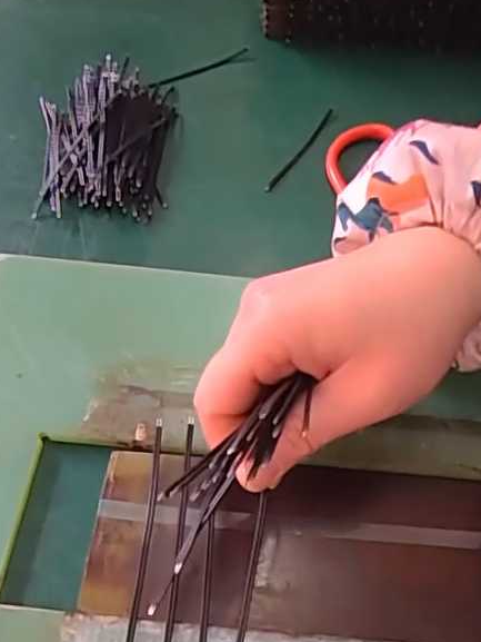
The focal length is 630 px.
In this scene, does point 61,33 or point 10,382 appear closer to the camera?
point 10,382

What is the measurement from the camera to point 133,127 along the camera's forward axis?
388 millimetres

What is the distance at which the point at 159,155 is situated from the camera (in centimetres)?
38.7

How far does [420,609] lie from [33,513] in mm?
154

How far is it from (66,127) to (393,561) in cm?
31.4

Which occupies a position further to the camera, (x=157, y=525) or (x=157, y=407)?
(x=157, y=407)

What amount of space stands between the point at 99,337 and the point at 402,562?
165mm

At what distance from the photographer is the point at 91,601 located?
22.2 centimetres

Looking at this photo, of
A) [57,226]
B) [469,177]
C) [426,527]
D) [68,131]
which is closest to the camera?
[469,177]

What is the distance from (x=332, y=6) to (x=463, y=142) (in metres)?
0.282

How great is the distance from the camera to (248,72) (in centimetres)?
46.4

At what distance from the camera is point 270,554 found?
236mm

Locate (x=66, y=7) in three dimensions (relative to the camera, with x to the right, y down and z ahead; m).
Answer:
(-0.134, -0.240, 0.502)

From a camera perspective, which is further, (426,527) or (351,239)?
(351,239)

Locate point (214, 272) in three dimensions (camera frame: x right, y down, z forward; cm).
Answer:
(-1.3, -2.5, 32.9)

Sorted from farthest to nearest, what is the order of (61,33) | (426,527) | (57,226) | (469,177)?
(61,33) → (57,226) → (426,527) → (469,177)

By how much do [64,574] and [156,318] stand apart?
122mm

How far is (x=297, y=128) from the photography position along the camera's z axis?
42.9cm

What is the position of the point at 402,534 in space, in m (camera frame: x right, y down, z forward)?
(0.064, 0.084, 0.244)

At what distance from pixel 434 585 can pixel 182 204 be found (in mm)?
241

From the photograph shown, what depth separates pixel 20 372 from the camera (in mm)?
281

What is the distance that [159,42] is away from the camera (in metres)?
0.497

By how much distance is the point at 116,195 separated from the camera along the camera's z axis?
0.356 metres
